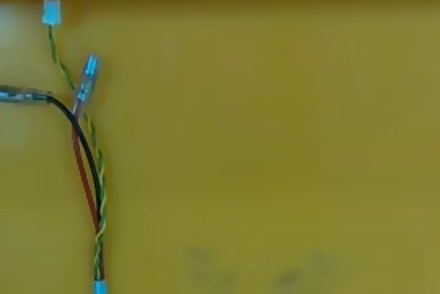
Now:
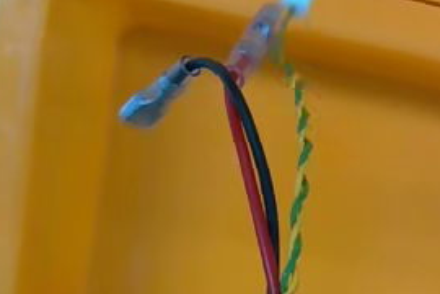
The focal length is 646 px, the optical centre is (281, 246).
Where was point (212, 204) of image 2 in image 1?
out of view
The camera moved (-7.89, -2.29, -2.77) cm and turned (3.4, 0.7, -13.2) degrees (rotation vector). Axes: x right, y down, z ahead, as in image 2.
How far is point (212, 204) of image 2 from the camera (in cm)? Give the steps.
Same point in image 1: out of view, so can't triangulate
Depth ≈ 26.9 cm
